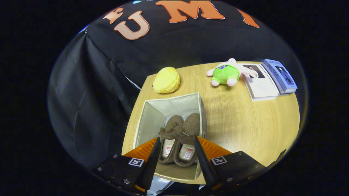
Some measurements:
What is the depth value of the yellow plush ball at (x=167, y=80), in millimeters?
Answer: About 427 mm
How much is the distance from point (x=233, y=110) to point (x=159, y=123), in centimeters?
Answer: About 31.0 cm
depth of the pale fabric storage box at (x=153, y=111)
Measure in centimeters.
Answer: About 30.8 cm
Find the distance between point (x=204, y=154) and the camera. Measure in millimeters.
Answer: About 84 mm
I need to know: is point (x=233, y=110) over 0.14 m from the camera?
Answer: Yes
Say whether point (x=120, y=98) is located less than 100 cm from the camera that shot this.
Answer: Yes
